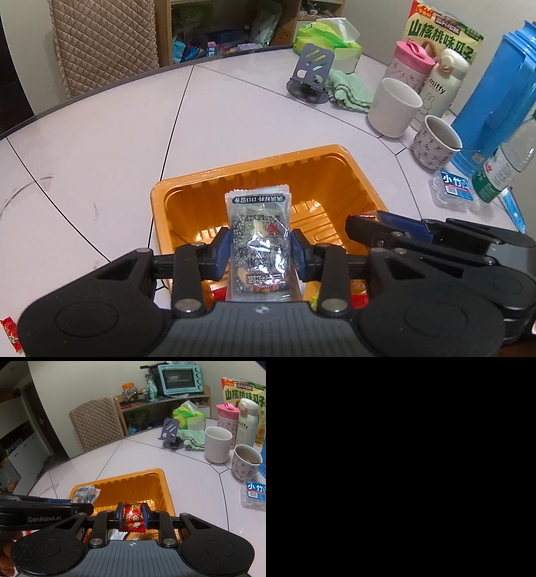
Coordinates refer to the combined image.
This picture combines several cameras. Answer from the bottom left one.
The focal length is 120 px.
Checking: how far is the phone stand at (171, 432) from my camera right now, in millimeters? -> roughly 377 mm
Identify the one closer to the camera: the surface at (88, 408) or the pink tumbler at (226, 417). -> the pink tumbler at (226, 417)
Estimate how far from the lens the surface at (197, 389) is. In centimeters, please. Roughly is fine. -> roughly 87 cm
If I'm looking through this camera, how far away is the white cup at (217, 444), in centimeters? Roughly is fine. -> roughly 26 cm
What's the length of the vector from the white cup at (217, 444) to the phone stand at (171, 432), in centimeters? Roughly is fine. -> roughly 16 cm
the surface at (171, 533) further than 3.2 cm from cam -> yes
